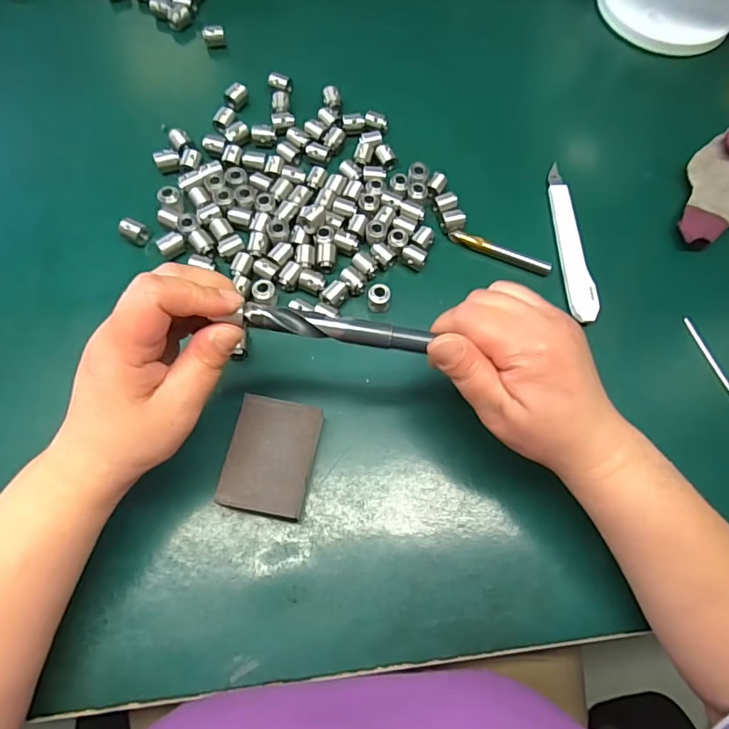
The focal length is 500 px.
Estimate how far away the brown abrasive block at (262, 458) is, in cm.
31.6
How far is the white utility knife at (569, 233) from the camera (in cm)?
40.0
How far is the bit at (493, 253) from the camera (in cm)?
39.4
